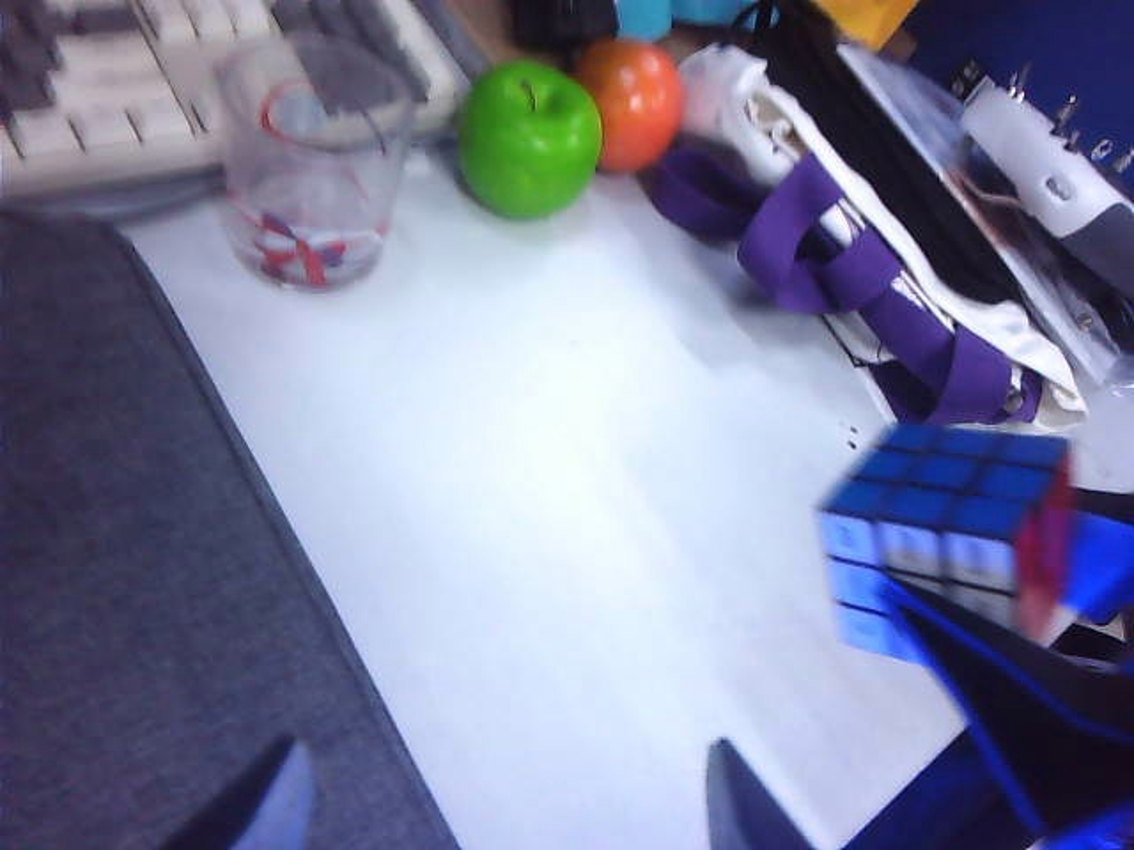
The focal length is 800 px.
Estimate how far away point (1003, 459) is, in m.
0.257
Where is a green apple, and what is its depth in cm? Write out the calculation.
Pixel: (528, 119)
Edge pixels: (530, 61), (530, 216)
Span in the image = 216 - 61 = 155 px
Real span ≈ 8.1 cm
Distance from the camera = focal length · real span / span in the image = 800 · 8.1 / 155 = 41.8 cm
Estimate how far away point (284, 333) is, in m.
0.378
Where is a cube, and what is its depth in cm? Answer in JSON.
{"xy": [959, 512], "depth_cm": 24.0}
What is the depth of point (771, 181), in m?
0.472
